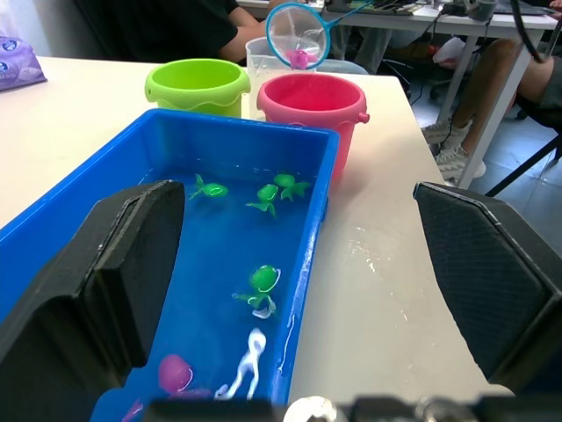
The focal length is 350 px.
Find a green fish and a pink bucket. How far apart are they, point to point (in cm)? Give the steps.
Green fish: pixel (285, 180), depth ~ 34.2 cm
Pink bucket: pixel (317, 100), depth ~ 41.1 cm
Gap across the image ~ 10.8 cm
Depth gap = 41.1 - 34.2 = 6.9 cm
Total distance = sqrt(gap across the image**2 + depth gap**2) = sqrt(10.8**2 + 6.9**2) = 12.8 cm
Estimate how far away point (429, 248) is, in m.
0.093
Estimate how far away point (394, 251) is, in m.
0.314
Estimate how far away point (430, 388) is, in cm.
21.8
